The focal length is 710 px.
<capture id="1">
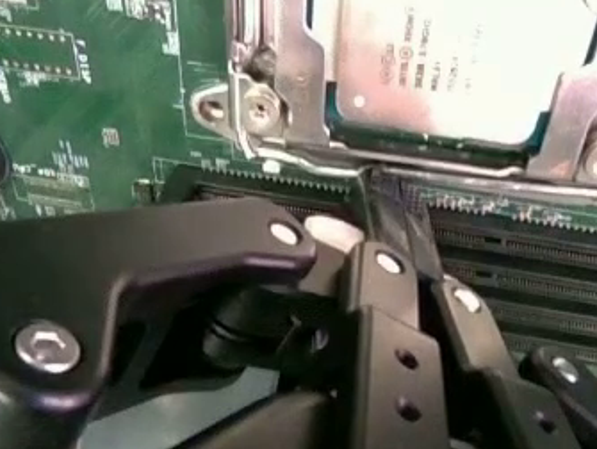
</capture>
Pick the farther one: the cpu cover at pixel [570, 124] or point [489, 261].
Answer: point [489, 261]
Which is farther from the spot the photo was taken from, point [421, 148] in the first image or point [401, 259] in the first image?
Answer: point [421, 148] in the first image
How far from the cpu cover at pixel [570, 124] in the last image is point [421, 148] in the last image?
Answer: 2.9 centimetres
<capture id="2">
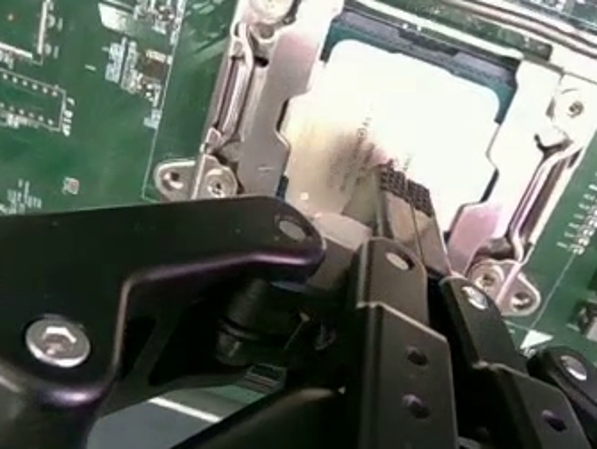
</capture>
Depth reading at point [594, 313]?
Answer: 17.3 centimetres
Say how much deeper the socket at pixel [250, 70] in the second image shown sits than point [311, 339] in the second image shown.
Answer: 4.5 centimetres
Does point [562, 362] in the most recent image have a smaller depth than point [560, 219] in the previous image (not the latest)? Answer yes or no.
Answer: yes
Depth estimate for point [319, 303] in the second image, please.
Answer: 11.3 centimetres
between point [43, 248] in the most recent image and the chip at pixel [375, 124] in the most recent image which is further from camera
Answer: the chip at pixel [375, 124] in the most recent image
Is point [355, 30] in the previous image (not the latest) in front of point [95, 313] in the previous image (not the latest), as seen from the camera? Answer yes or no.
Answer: no
